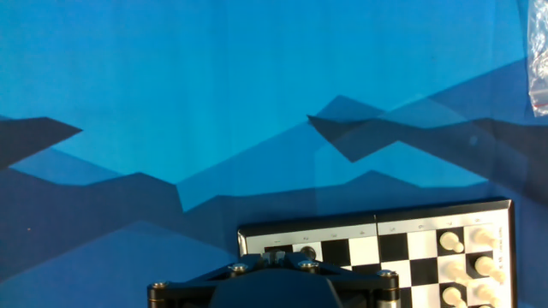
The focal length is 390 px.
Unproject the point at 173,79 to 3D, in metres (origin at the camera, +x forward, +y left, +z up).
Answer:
(0.305, 0.082, 0.063)

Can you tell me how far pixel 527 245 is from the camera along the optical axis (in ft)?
1.060

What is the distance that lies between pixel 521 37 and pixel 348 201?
0.609ft

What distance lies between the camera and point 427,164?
0.314 meters

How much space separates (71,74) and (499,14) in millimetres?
336

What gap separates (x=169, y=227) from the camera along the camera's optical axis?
0.320 metres

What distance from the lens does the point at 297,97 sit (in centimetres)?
30.7

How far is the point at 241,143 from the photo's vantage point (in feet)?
1.023

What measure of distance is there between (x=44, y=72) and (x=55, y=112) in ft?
0.105

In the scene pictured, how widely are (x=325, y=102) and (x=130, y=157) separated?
0.535 feet

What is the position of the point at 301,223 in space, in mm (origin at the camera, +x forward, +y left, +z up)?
(313, -20, -52)

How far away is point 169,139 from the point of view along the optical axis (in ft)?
1.021

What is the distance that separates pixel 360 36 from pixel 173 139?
0.168 meters

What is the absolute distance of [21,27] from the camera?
0.299 meters

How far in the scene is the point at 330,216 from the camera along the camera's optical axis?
0.320 metres

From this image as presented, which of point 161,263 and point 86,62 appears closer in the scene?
point 86,62

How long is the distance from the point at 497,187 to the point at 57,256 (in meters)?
0.367

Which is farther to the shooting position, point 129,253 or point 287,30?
point 129,253

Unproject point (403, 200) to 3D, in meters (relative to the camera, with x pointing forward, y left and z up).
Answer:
(0.318, -0.104, -0.034)

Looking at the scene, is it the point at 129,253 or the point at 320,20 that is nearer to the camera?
the point at 320,20

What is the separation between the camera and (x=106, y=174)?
31.4cm
